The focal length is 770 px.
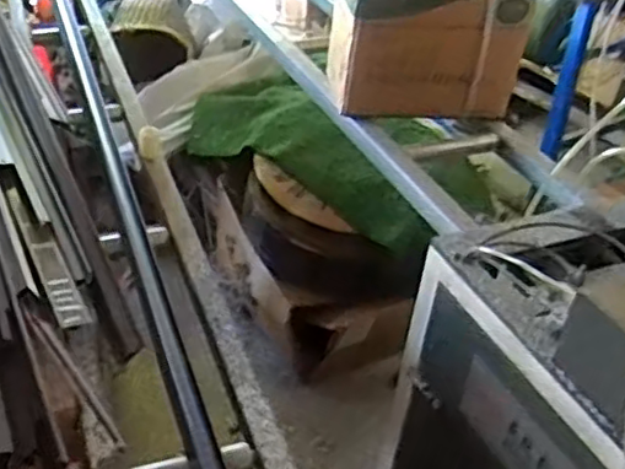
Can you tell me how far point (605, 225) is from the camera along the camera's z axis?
4.064 feet

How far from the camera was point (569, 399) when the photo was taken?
991 mm

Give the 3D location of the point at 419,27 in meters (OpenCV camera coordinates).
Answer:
(0.186, -0.366, 1.381)

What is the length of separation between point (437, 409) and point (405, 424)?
0.480ft

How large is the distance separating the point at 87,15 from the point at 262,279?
2.724 ft

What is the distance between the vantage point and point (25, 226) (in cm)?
115.5

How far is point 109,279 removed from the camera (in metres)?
1.128

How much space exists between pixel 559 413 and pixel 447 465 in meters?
0.344

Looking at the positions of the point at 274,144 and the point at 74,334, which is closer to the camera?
the point at 74,334

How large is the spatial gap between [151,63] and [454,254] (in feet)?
4.875

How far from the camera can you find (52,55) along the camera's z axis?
2.343 metres

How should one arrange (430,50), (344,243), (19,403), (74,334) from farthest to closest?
(344,243) > (430,50) > (74,334) > (19,403)

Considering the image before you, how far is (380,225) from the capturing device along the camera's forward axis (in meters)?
1.613

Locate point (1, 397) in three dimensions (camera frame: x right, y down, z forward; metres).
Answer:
(-0.377, 0.198, 0.901)

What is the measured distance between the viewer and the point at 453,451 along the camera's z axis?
1.280 metres

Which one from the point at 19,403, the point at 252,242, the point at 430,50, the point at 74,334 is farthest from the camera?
the point at 252,242

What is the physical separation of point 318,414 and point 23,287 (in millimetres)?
1017

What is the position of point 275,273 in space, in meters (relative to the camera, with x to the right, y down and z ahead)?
(-0.086, 0.088, 1.767)

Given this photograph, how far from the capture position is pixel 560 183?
4.333 feet

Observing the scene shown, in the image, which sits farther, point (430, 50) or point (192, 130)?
point (192, 130)

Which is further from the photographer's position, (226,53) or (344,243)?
(226,53)

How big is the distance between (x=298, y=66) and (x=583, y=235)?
2.285 ft

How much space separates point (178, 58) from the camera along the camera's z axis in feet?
7.766
